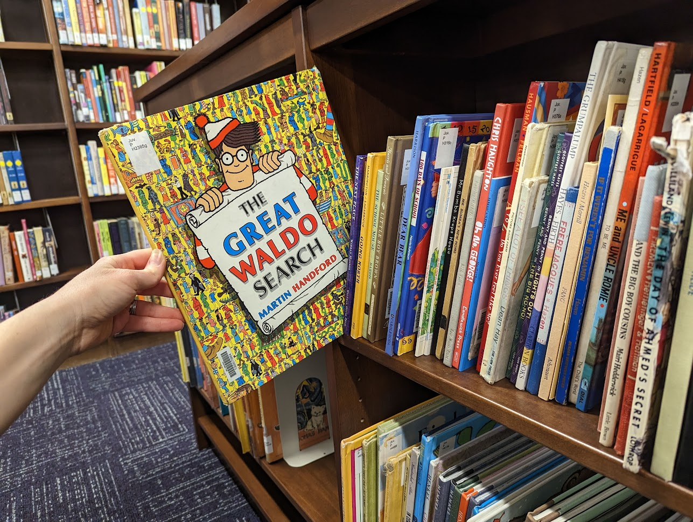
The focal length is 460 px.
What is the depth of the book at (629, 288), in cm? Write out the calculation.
Opposite edges: (656, 164), (601, 444)
True span ≈ 25.0 cm
Span in the image = sqrt((656 - 601)^2 + (444 - 164)^2) = 285 px
Distance from the camera = focal length * true span / span in the image = 460 * 25.0 / 285 = 40.4 cm
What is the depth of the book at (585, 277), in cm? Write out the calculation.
Opposite edges: (615, 126), (557, 401)
True span ≈ 28.3 cm
Span in the image = sqrt((615 - 557)^2 + (401 - 126)^2) = 281 px
Distance from the camera = focal length * true span / span in the image = 460 * 28.3 / 281 = 46.3 cm
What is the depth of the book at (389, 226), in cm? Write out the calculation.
Opposite edges: (400, 135), (372, 342)
True span ≈ 30.2 cm
Span in the image = sqrt((400 - 372)^2 + (342 - 135)^2) = 209 px
Distance from the camera = focal length * true span / span in the image = 460 * 30.2 / 209 = 66.5 cm
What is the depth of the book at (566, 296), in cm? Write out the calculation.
Opposite edges: (590, 162), (544, 400)
True span ≈ 25.4 cm
Span in the image = sqrt((590 - 544)^2 + (400 - 162)^2) = 242 px
Distance from the camera = focal length * true span / span in the image = 460 * 25.4 / 242 = 48.3 cm
